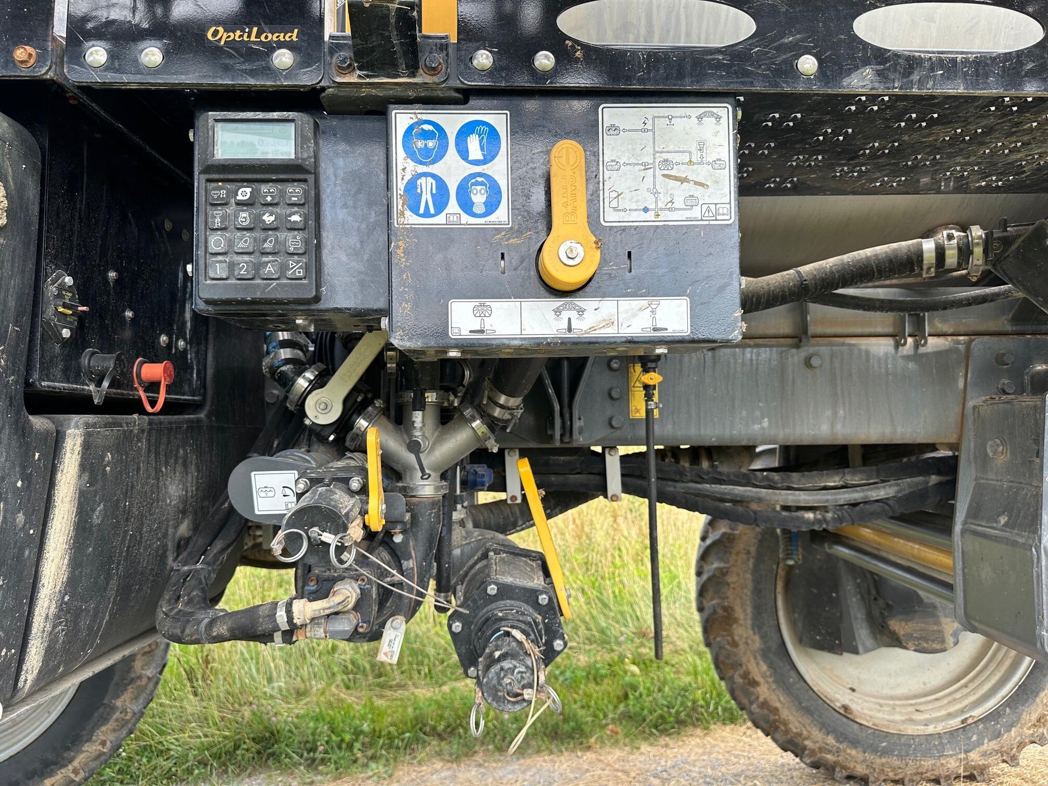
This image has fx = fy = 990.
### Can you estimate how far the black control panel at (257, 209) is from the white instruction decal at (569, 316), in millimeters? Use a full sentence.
The vector from the white instruction decal at (569, 316) to the black control panel at (257, 209) has a length of 313 mm.

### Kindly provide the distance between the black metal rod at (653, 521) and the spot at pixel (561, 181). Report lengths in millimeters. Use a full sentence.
The spot at pixel (561, 181) lies at a distance from the black metal rod at (653, 521) of about 461 mm.

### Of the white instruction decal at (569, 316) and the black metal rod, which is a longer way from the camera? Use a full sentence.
Of the white instruction decal at (569, 316) and the black metal rod, the one sitting further away is the black metal rod.

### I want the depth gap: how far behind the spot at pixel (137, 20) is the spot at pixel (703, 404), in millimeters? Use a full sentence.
The range offset of the spot at pixel (703, 404) beyond the spot at pixel (137, 20) is 465 mm.

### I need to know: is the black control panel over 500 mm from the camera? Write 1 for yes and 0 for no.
1

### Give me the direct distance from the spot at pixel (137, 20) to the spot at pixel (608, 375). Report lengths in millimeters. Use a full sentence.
In the real scene, the spot at pixel (137, 20) and the spot at pixel (608, 375) are separated by 717 mm, point to point.

